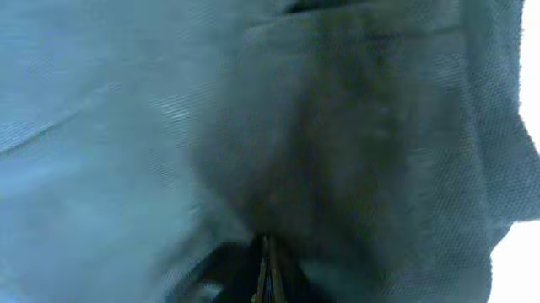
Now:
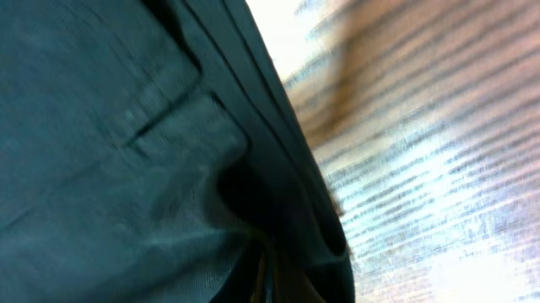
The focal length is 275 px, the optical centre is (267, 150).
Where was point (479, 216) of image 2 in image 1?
out of view
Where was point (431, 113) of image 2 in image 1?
out of view
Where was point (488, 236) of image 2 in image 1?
out of view
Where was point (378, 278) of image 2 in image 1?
out of view
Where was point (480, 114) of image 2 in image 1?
out of view
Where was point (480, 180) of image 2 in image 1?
out of view
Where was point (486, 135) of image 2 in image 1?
out of view
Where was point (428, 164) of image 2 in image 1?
out of view
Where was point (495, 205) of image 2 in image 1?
out of view
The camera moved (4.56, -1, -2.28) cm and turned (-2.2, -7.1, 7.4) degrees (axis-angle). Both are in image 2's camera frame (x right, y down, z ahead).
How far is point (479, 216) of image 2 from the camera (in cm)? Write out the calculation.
Same point in image 1: out of view, so can't triangulate
Estimated depth ≈ 10.1 cm
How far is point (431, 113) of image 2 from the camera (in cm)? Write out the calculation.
Same point in image 1: out of view, so can't triangulate
Estimated depth ≈ 8.8 cm
